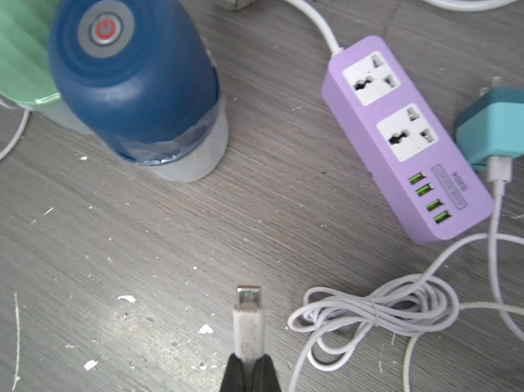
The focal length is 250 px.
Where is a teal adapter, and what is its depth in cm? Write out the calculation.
Pixel: (493, 127)
Opposite edges: (485, 95), (503, 156)
Size in the image = sqrt((503 - 485)^2 + (156 - 95)^2) = 64 px
True size ≈ 4.3 cm
Depth = focal length * true size / size in the image = 250 * 4.3 / 64 = 16.8 cm
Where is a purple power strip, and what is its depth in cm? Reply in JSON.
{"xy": [405, 134], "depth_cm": 18.6}
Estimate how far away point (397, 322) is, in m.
0.18
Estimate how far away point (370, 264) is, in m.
0.20
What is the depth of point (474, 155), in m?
0.18
